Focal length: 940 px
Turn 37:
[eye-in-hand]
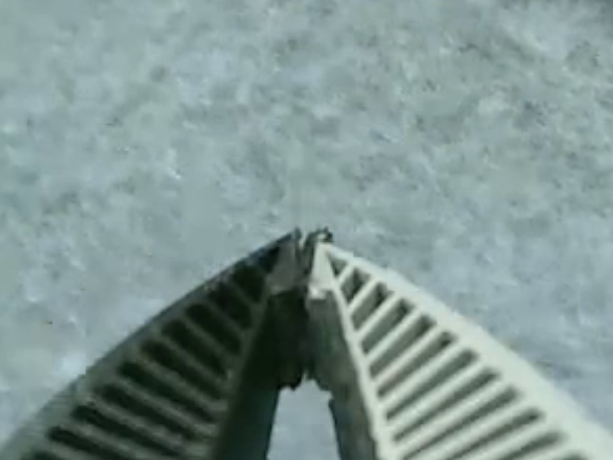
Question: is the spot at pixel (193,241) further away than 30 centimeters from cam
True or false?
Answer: false

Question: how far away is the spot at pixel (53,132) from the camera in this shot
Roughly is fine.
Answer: roughly 20 centimeters

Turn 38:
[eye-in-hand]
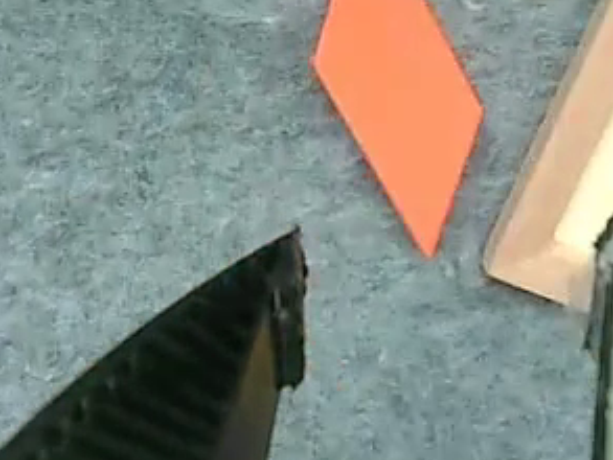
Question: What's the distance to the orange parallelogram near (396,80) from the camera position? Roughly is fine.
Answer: roughly 18 centimeters

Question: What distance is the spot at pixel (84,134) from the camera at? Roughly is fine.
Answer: roughly 20 centimeters

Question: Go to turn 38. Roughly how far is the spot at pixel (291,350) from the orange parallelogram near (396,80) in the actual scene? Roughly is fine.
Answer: roughly 7 centimeters

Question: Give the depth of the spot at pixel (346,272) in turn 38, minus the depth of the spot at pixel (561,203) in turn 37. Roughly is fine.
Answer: 5 centimeters

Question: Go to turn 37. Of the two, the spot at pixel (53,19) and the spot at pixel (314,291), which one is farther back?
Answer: the spot at pixel (53,19)

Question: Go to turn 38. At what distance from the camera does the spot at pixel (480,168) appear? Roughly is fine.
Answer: roughly 20 centimeters

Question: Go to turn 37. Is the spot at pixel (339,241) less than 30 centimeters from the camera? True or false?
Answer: true

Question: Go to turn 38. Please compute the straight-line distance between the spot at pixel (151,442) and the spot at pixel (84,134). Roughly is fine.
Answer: roughly 12 centimeters

